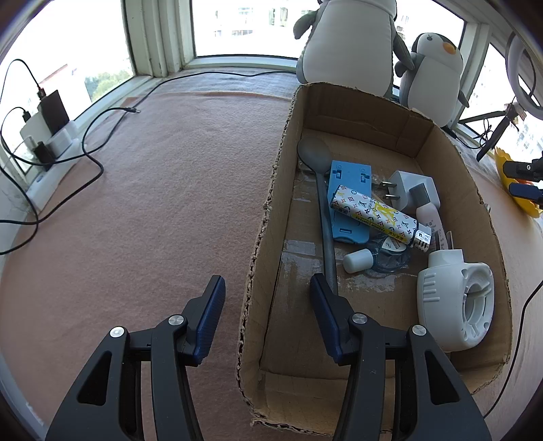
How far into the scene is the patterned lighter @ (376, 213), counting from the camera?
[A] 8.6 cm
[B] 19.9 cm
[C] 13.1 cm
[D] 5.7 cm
C
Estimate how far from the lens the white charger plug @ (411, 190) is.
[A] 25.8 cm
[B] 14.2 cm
B
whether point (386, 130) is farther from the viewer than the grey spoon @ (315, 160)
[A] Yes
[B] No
A
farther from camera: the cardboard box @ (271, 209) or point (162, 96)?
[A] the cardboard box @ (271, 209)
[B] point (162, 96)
B
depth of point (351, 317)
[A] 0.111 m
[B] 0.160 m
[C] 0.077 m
C
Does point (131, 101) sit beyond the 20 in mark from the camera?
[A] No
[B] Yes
A
